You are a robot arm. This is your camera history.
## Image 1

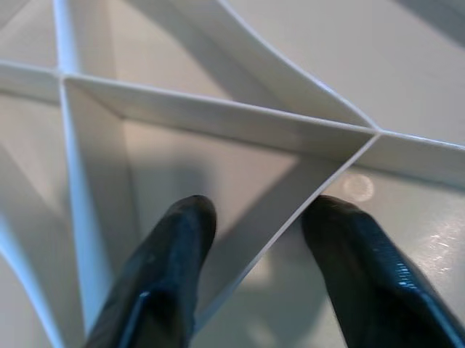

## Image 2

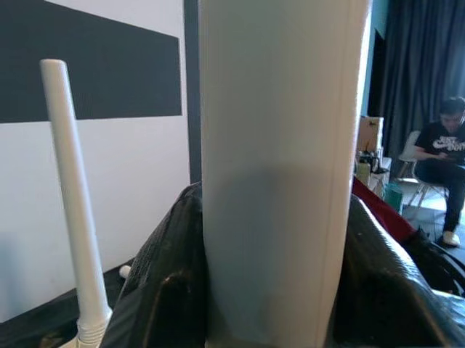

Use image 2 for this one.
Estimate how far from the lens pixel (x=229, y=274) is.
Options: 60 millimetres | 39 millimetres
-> 60 millimetres
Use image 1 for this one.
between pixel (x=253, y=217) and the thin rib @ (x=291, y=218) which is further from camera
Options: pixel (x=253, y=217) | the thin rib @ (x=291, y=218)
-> pixel (x=253, y=217)
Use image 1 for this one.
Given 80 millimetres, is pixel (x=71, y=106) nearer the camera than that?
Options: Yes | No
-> No
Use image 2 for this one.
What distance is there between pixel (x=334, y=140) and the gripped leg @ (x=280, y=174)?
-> 13 millimetres
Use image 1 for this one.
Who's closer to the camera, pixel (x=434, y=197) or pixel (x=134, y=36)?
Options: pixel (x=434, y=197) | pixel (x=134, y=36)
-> pixel (x=434, y=197)
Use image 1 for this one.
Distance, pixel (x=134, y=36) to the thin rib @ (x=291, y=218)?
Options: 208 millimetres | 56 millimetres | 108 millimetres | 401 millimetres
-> 108 millimetres
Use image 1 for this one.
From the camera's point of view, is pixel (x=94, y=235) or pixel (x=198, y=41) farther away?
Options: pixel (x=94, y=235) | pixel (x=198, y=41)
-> pixel (x=198, y=41)
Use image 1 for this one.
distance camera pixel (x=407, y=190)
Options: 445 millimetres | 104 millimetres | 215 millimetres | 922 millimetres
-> 104 millimetres
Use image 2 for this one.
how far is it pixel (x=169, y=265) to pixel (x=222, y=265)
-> 11 millimetres
